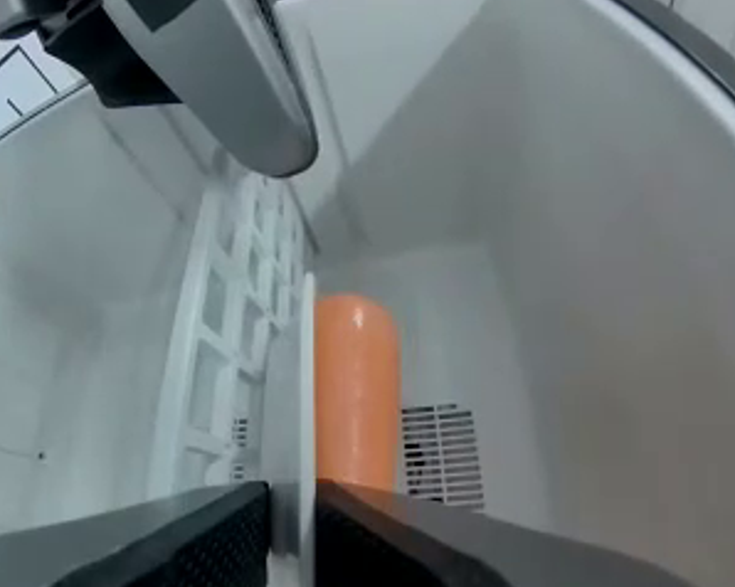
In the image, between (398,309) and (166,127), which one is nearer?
(166,127)

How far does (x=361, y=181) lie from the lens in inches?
9.17

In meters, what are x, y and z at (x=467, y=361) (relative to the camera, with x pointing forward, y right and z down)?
(0.247, 0.067, 0.044)

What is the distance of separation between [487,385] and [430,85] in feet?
0.595

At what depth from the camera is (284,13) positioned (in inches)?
5.74

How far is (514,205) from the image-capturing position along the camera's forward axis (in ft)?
0.795

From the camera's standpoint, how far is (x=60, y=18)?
0.102 metres

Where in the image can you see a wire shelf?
(238, 319)

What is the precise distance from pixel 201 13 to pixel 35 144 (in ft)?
0.610

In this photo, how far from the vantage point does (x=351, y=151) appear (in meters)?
0.215

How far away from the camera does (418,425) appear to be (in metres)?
0.235

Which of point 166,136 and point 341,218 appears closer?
point 166,136

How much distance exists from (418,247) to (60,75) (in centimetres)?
49.5

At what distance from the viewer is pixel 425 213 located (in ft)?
0.851

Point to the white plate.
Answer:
(289, 418)

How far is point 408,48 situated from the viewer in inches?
6.72

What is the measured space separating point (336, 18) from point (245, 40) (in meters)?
0.084

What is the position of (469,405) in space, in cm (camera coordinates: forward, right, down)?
(23.4, 6.6, 7.0)

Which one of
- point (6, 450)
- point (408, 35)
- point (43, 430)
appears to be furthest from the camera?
point (43, 430)
